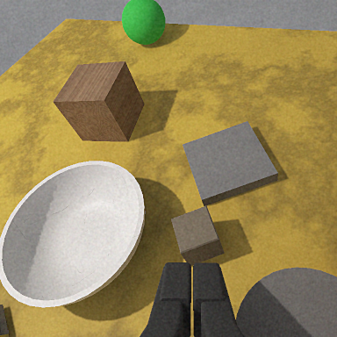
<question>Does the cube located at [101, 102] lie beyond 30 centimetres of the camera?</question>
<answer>no</answer>
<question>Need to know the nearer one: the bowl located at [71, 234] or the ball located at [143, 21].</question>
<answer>bowl</answer>
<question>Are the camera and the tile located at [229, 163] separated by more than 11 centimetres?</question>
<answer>yes</answer>
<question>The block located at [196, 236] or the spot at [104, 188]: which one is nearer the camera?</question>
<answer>block located at [196, 236]</answer>
